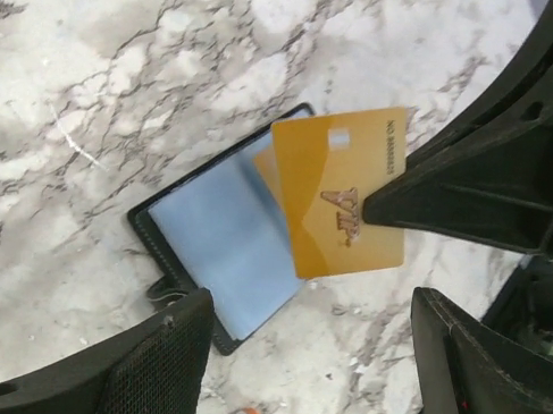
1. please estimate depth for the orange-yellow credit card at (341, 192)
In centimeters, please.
approx. 21.5 cm
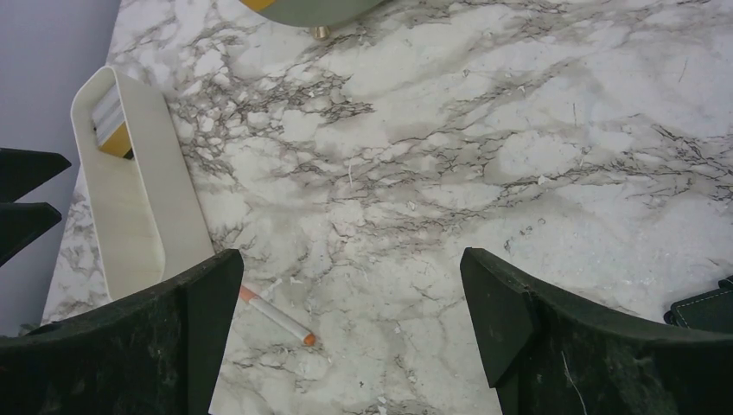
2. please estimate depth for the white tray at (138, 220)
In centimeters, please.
approx. 52.2 cm
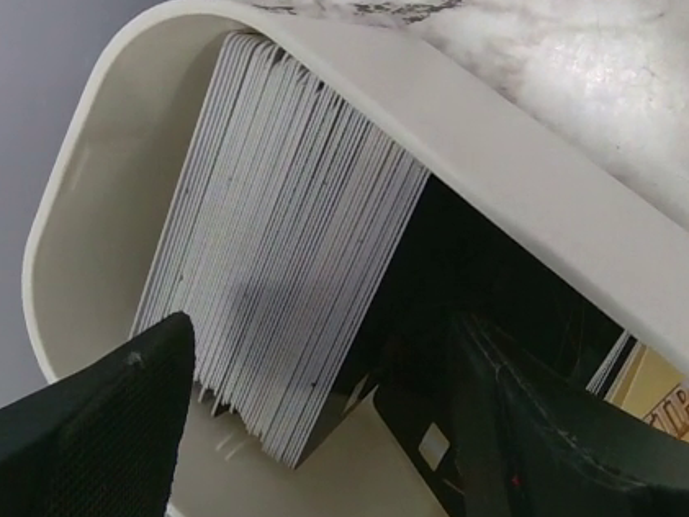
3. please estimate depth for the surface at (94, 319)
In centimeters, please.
approx. 17.2 cm
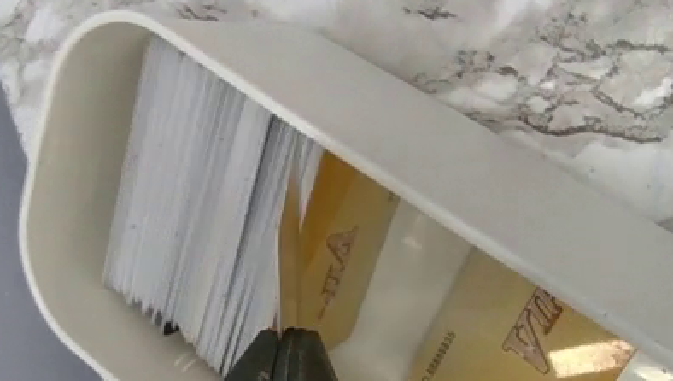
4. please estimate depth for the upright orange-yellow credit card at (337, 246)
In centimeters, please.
approx. 23.6 cm
